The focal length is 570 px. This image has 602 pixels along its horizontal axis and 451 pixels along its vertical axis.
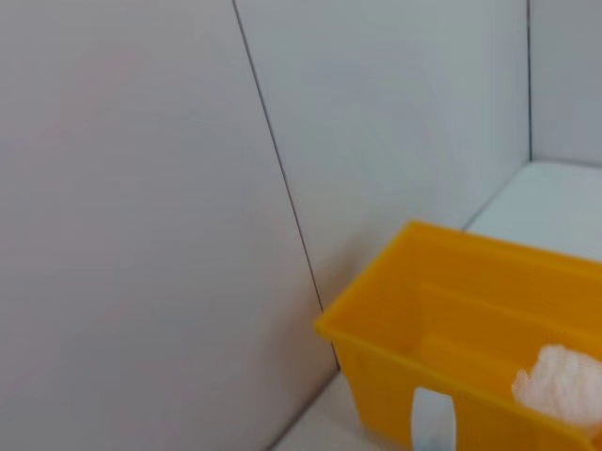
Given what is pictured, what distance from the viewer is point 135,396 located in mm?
366

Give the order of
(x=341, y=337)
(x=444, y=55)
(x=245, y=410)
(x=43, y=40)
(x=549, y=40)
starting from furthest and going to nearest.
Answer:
(x=549, y=40) > (x=444, y=55) > (x=245, y=410) > (x=341, y=337) > (x=43, y=40)

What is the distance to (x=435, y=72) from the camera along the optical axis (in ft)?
1.715

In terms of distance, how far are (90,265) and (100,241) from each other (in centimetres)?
1.5

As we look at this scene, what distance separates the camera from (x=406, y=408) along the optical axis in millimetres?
394

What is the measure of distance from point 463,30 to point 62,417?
46.2cm

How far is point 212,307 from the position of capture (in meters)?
0.397

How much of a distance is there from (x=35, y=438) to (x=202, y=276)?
0.134 meters

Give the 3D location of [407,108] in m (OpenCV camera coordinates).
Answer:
(0.100, -0.106, 0.506)

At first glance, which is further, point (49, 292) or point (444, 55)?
point (444, 55)

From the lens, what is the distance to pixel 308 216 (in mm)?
447

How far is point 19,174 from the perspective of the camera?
28.3 centimetres

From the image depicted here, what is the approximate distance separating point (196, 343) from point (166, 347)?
0.024 meters

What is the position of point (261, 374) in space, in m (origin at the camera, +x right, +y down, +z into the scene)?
(-0.026, 0.115, 0.451)

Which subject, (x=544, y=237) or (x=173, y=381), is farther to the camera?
(x=544, y=237)

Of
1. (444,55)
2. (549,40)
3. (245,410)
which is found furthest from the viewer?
(549,40)

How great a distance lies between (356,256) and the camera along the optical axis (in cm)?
50.6

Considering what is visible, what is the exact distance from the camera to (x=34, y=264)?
299 mm

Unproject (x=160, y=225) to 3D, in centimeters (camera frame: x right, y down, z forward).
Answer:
(-8.2, -0.2, 35.1)

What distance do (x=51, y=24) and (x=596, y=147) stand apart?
60.1 centimetres

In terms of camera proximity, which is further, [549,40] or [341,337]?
[549,40]

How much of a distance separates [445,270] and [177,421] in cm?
23.6

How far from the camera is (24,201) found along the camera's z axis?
0.945ft
